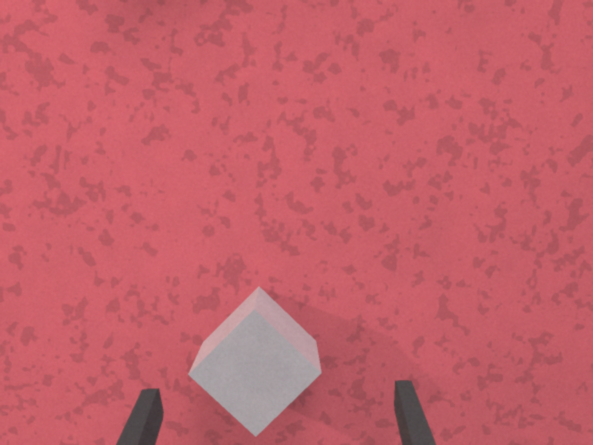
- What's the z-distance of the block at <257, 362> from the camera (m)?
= 0.199
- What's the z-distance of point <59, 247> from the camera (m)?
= 0.229
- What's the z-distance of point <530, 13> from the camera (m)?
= 0.222
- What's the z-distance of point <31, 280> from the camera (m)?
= 0.231
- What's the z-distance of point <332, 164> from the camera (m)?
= 0.228
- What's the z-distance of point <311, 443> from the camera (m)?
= 0.242
